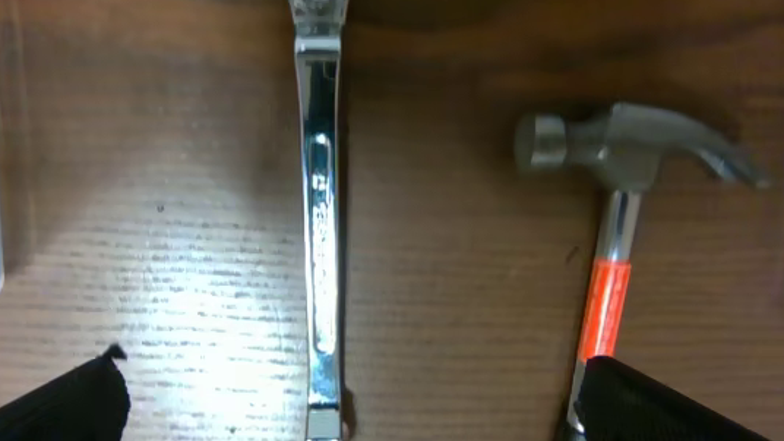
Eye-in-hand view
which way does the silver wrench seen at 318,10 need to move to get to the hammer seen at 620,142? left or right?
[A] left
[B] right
[B]
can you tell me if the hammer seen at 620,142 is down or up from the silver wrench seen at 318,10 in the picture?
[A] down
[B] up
[A]
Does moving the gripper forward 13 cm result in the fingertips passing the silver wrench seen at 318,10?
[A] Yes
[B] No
[A]
